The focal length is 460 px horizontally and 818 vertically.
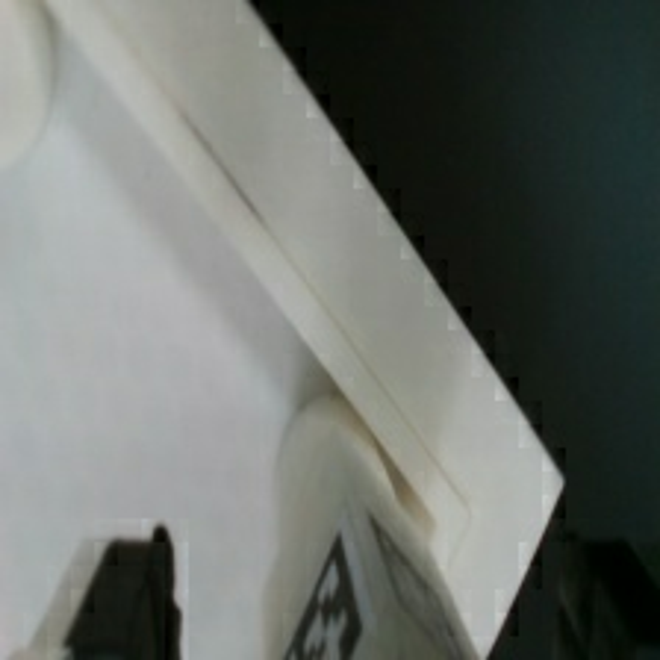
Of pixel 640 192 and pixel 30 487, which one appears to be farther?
pixel 640 192

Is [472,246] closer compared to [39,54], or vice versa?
[39,54]

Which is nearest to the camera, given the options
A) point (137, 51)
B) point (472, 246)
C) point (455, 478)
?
point (137, 51)

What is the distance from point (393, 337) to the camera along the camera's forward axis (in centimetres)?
11.9

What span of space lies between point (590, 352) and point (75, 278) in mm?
163

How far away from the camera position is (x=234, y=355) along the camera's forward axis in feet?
0.46

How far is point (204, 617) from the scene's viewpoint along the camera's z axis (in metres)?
0.15

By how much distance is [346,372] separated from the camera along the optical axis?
118 mm

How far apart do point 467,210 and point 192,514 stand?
0.10m

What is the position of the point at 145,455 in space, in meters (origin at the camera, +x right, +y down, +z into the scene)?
(-0.056, 0.022, 0.138)

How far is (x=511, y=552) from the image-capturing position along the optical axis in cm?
13.1

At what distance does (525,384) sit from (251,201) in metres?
0.10

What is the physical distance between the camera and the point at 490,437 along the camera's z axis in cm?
12.7

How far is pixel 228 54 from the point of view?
0.11 metres

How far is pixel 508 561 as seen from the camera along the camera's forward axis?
132 mm

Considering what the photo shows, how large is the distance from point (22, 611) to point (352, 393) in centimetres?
10.5

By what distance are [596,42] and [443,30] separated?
0.169 feet

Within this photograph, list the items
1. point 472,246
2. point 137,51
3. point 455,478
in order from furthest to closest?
point 472,246
point 455,478
point 137,51

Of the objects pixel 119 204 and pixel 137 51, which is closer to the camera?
pixel 137 51

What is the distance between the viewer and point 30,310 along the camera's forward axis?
129 millimetres

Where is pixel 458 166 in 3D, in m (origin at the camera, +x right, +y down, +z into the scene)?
(0.039, -0.028, 0.146)

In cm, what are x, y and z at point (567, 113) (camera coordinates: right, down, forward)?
(7.5, -3.8, 15.0)
